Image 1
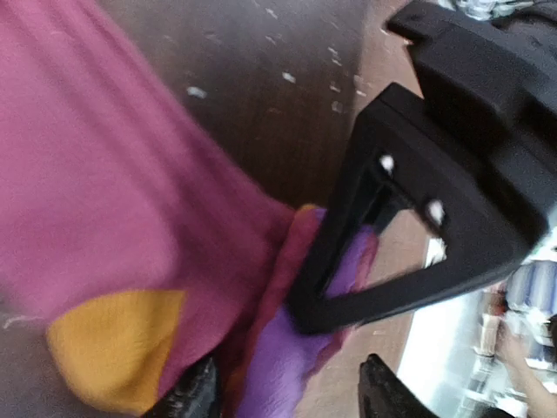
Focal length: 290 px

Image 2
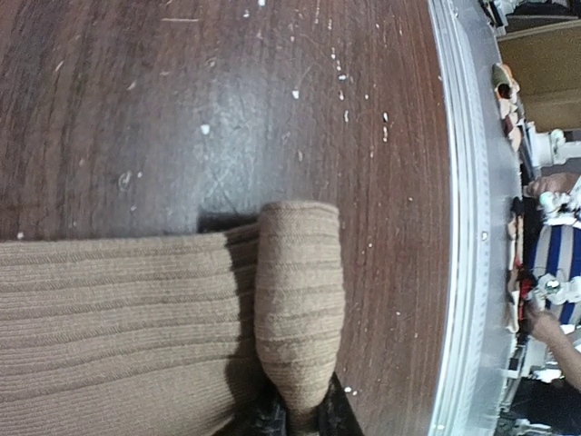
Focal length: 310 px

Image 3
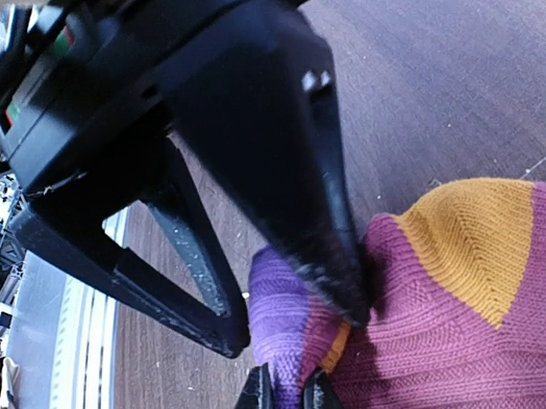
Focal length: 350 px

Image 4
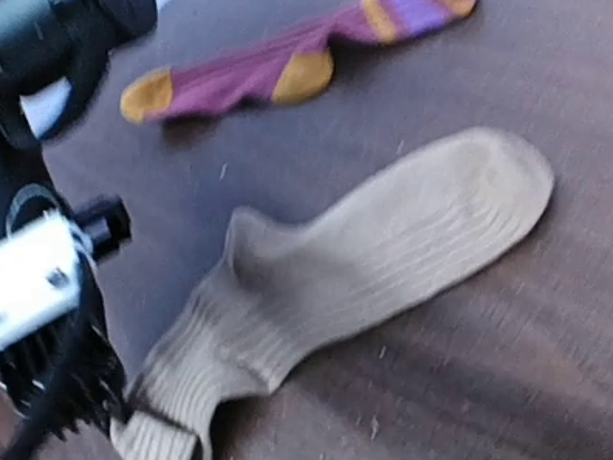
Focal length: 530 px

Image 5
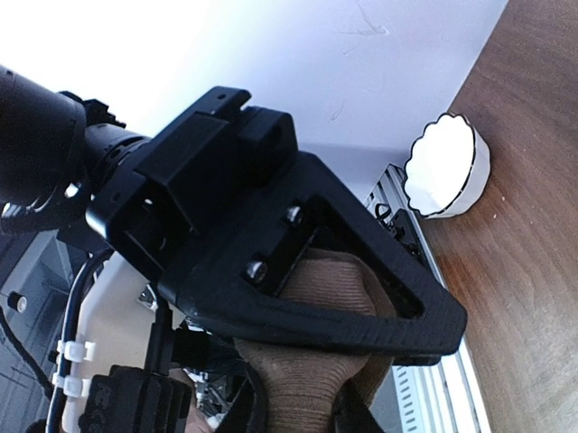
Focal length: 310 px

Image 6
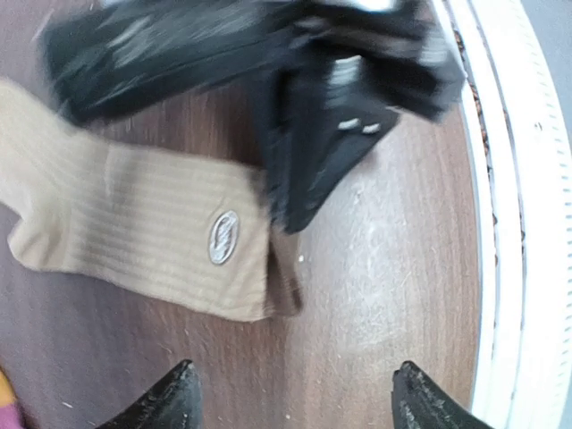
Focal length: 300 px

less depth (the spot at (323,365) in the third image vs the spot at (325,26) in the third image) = spot at (323,365) in the third image
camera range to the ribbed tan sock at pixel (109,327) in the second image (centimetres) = 5.7
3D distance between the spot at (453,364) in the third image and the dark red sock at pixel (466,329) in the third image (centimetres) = 0.9
